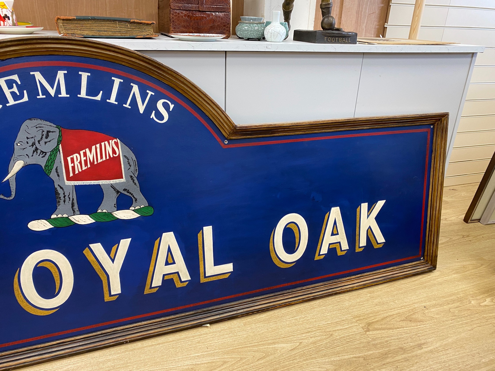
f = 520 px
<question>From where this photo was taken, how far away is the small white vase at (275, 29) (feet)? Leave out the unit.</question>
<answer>6.8</answer>
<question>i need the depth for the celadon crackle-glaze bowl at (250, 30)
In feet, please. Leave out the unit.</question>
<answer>6.9</answer>
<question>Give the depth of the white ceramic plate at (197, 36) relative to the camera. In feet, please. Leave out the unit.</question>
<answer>6.3</answer>
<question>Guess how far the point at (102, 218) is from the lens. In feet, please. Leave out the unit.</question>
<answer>6.3</answer>
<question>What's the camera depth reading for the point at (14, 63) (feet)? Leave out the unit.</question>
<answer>5.5</answer>
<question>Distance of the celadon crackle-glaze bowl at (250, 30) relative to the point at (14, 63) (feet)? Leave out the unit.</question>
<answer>3.0</answer>
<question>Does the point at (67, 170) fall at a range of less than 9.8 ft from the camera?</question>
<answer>Yep.</answer>
